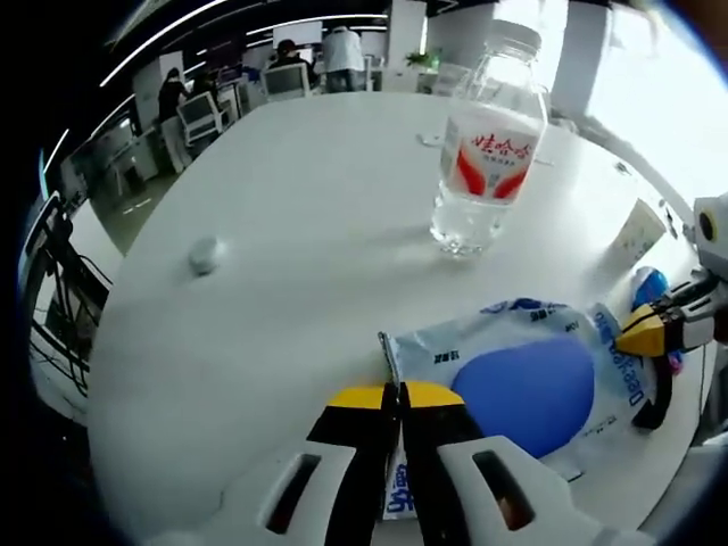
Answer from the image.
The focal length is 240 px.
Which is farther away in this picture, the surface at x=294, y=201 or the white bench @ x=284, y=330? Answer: The surface at x=294, y=201.
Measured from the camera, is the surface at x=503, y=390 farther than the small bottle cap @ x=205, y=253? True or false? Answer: False.
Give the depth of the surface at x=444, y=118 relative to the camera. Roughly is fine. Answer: 18 inches.
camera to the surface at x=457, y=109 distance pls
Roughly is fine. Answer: 4 inches.
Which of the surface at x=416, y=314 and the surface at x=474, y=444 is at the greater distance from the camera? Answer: The surface at x=416, y=314.
